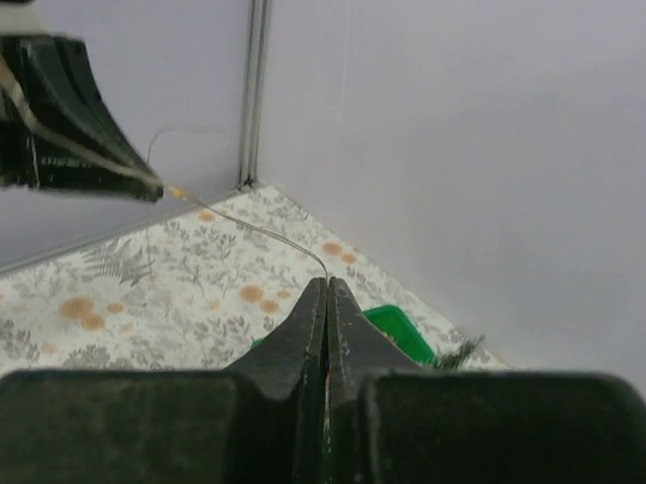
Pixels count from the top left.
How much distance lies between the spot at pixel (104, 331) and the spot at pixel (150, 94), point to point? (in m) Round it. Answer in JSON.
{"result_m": 0.41}
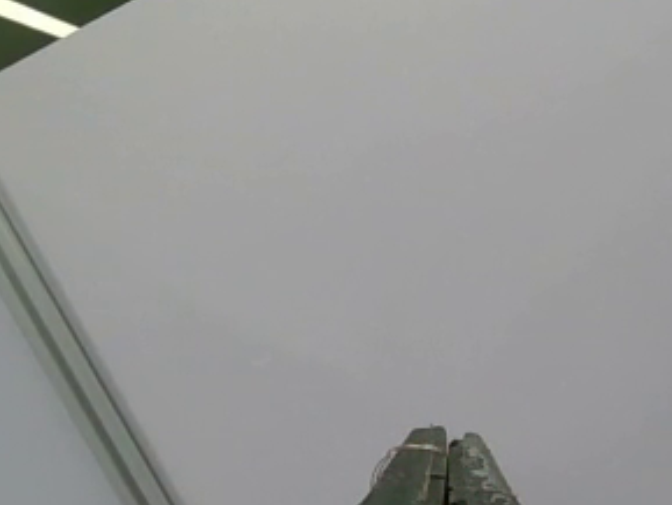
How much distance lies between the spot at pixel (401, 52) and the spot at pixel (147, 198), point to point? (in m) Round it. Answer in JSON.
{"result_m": 0.24}
